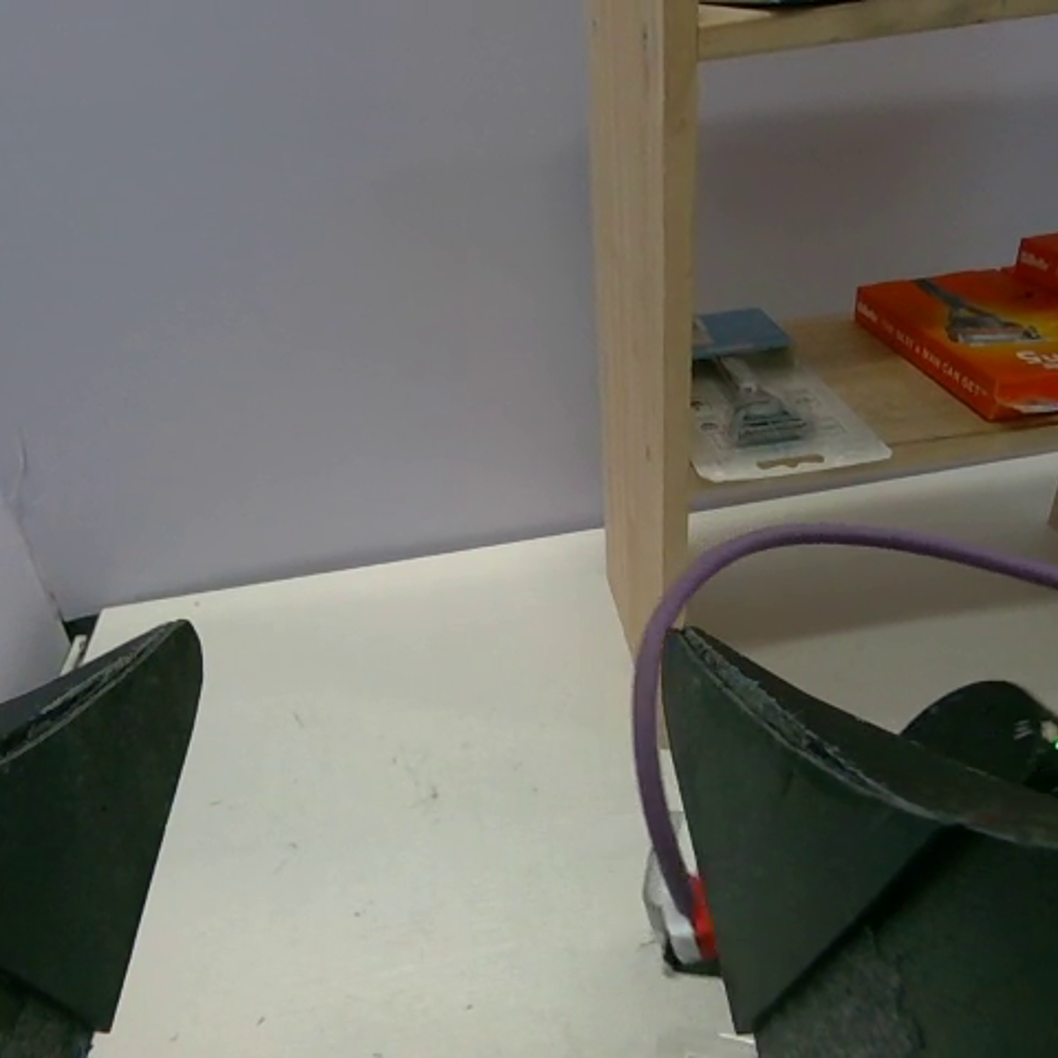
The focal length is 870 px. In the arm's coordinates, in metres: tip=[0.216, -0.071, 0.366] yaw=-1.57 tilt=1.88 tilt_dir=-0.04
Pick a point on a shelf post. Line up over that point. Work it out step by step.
Shelf post: at (640, 38)
Where the gripper would land: below the image
Error right in the image ≈ 0.089 m
Error up in the image ≈ 0.343 m
Image right, in the arm's axes = (cos(yaw), sin(yaw)) = (cos(-1.57), sin(-1.57)) = (0.001, -1.000)
Image up, in the arm's axes = (-sin(yaw), cos(yaw)) = (1.000, 0.001)
Move = error right × image right + error up × image up = 0.089 × (0.001, -1.000) + 0.343 × (1.000, 0.001) = (0.343, -0.089) m
New position = tip + move = (0.216, -0.071) + (0.343, -0.089) = (0.559, -0.160) m
Distance to move = √(0.343² + (-0.089)²) = 0.354 m
Lined up before the move (within 0.02 m)? 0.354 ≥ 0.02, so no
